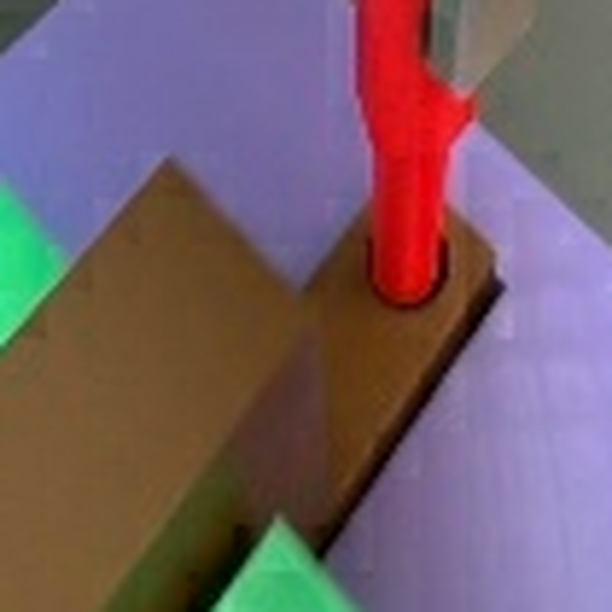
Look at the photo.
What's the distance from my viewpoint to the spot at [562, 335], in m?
Its depth is about 0.211 metres.
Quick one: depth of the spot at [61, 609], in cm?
Close to 11.5 centimetres.
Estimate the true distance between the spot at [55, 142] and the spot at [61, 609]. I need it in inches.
Just about 5.4 inches.
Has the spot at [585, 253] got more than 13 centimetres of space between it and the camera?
yes
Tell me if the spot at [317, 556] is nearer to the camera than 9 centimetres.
no
